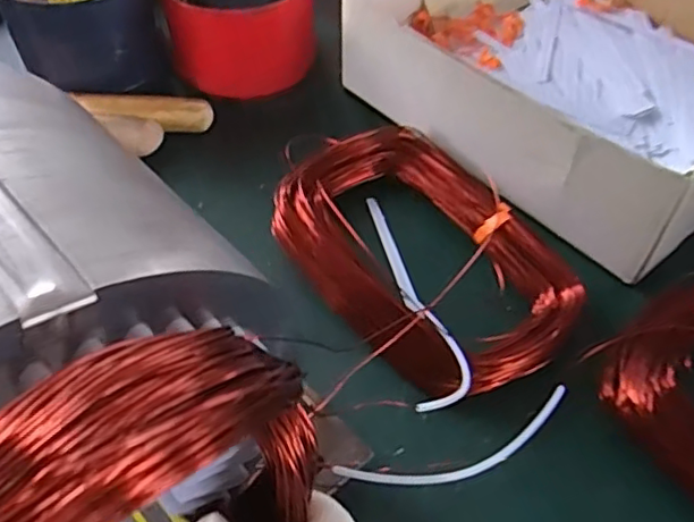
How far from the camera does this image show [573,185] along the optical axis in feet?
1.183

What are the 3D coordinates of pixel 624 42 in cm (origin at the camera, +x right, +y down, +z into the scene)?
(18.0, -14.2, 44.1)

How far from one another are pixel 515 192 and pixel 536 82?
0.264 ft

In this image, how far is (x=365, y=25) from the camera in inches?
17.34

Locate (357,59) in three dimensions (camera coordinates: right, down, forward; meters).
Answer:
(0.007, -0.137, 0.462)

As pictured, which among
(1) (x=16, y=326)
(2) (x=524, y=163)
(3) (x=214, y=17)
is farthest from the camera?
(3) (x=214, y=17)

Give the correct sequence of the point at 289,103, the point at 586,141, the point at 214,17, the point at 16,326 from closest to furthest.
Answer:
1. the point at 16,326
2. the point at 586,141
3. the point at 214,17
4. the point at 289,103

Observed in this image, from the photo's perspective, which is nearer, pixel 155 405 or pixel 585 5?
pixel 155 405

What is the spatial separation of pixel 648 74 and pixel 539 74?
0.067 metres

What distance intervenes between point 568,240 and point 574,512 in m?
0.154

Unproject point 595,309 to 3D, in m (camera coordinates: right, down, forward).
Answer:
(0.129, 0.025, 0.352)

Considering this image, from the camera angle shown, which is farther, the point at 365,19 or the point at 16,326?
the point at 365,19

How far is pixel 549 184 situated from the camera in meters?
0.373

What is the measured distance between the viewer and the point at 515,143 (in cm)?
37.5

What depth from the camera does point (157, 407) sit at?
0.414ft

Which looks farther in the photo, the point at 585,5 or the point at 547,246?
the point at 585,5

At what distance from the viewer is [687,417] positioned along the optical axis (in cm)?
31.7

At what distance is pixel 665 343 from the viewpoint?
0.332m

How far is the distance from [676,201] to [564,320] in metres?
0.077

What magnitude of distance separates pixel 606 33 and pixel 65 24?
34.7 centimetres

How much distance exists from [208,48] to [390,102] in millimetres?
128

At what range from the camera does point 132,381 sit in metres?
0.123

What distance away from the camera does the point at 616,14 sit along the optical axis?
461 mm
